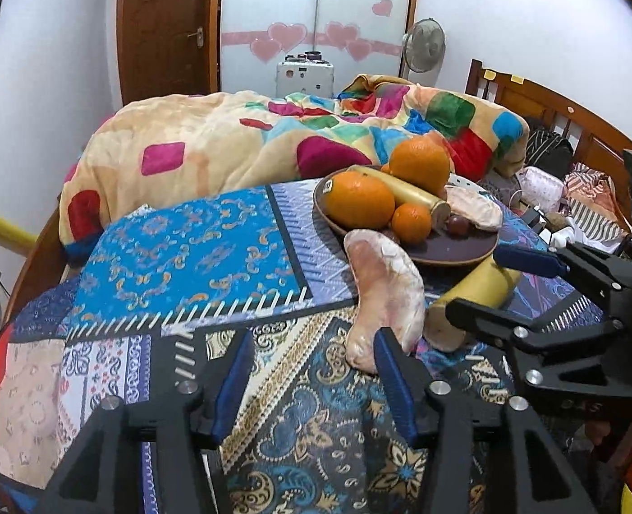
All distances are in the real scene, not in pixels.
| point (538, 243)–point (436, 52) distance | 71 in |
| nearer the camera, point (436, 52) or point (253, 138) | point (253, 138) |
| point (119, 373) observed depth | 5 in |
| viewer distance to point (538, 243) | 11 in |
